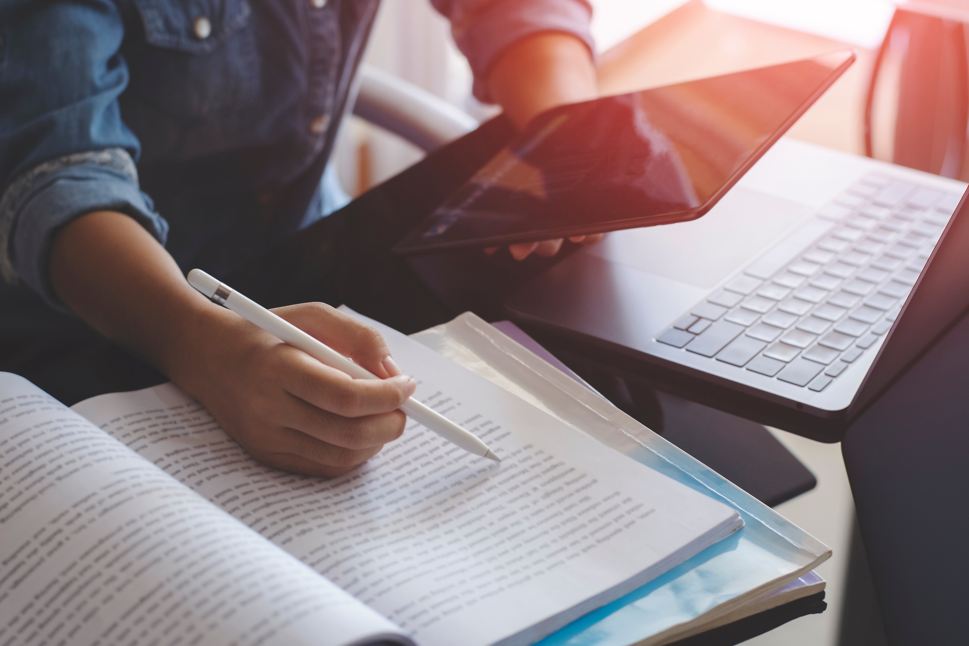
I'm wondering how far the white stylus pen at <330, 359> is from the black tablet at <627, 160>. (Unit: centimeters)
20.9
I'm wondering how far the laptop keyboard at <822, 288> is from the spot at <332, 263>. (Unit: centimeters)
27.9
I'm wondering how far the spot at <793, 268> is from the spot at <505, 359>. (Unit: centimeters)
18.3
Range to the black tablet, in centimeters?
56.5
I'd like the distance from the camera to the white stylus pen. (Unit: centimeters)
45.2
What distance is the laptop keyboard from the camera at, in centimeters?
57.5
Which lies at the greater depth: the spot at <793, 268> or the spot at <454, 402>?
spot at <793, 268>
